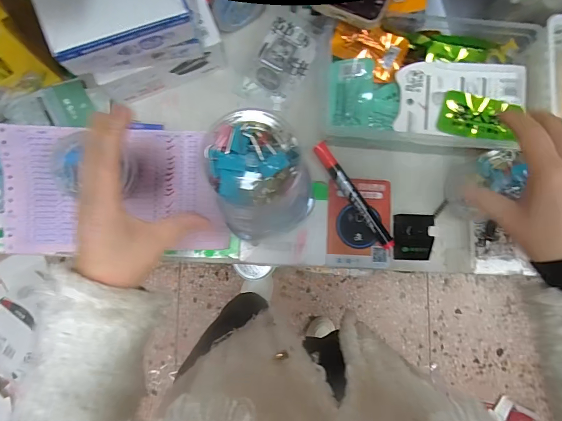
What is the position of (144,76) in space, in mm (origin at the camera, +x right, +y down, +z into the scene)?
(-145, -143, 386)

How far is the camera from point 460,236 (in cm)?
42.7

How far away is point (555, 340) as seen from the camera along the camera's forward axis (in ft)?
0.87

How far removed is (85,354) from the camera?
26.0cm

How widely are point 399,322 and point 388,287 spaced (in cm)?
13.1

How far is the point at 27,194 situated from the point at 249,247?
24.8cm

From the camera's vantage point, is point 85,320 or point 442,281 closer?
point 85,320

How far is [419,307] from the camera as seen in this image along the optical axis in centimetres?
133.0

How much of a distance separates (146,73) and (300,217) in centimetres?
23.0

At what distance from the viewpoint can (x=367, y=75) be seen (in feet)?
1.30

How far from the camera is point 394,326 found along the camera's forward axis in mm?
1311

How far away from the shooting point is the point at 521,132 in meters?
0.28

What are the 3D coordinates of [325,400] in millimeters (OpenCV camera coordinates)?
(24, 105, 199)

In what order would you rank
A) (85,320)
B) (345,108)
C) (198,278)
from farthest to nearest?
1. (198,278)
2. (345,108)
3. (85,320)

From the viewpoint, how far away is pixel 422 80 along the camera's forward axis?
1.333ft

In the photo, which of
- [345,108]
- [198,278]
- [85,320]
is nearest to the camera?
[85,320]

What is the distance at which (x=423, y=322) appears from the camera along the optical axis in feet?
4.34

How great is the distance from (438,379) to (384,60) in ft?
4.15

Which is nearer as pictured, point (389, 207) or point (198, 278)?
point (389, 207)

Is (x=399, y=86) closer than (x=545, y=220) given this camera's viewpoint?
No

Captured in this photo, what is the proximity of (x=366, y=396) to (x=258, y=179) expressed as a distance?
14.9 cm

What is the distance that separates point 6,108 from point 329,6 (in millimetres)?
361

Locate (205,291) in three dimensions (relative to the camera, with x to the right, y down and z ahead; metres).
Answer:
(-0.274, 0.294, 1.311)
